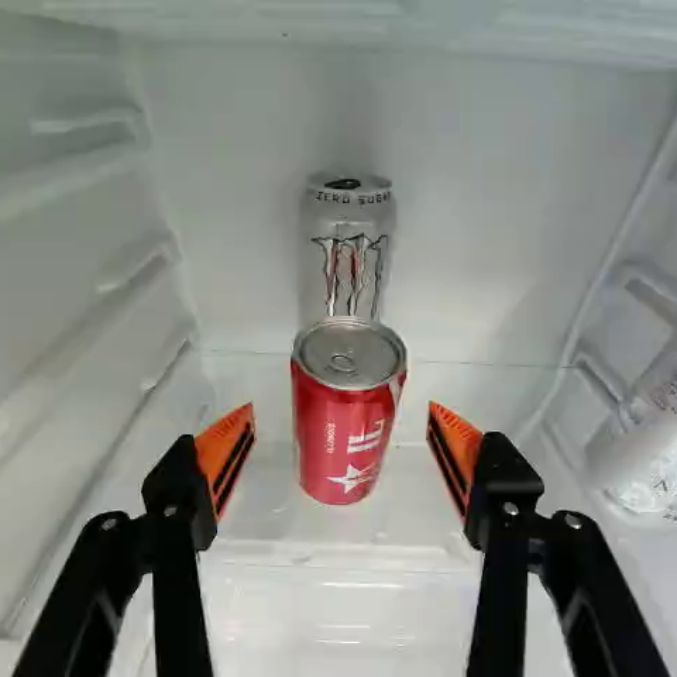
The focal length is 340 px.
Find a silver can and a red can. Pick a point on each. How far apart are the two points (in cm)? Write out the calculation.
Silver can: at (347, 210), depth ≈ 19.7 cm
Red can: at (347, 366), depth ≈ 15.2 cm
Difference in the image plane ≈ 8.9 cm
Depth difference = 19.7 - 15.2 = 4.5 cm
Distance = √(difference in the image plane² + depth difference²) = √(8.9² + 4.5²) = 10.0 cm
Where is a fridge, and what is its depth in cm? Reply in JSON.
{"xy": [93, 168], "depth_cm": 19.2}
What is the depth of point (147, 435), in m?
0.264
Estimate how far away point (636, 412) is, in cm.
18.2
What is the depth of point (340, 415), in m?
0.149
